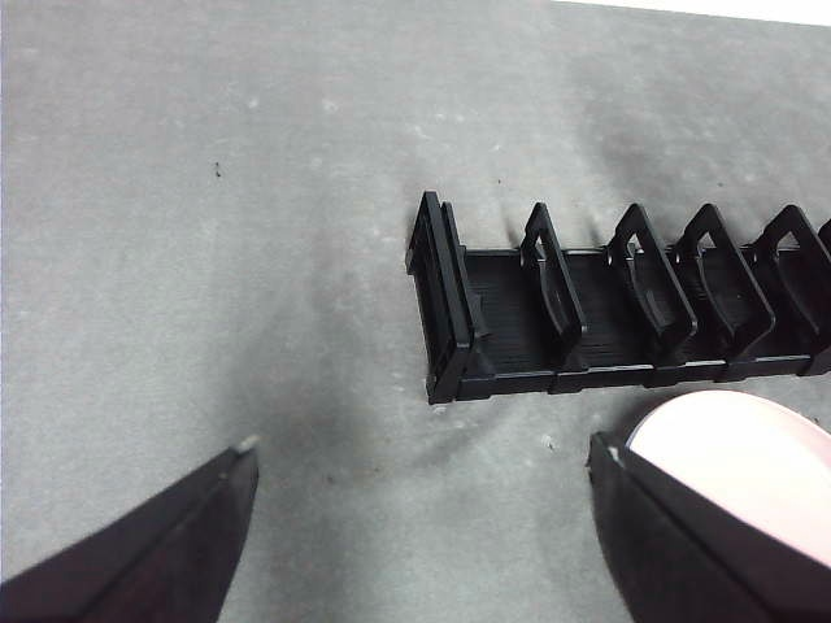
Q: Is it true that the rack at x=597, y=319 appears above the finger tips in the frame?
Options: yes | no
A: yes
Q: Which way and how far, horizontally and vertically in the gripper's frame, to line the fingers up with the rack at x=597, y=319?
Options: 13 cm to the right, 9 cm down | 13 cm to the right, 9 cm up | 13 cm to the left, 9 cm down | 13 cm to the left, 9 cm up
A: 13 cm to the right, 9 cm down
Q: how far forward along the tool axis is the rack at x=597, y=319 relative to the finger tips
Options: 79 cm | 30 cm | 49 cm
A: 30 cm
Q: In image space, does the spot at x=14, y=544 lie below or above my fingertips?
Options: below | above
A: below
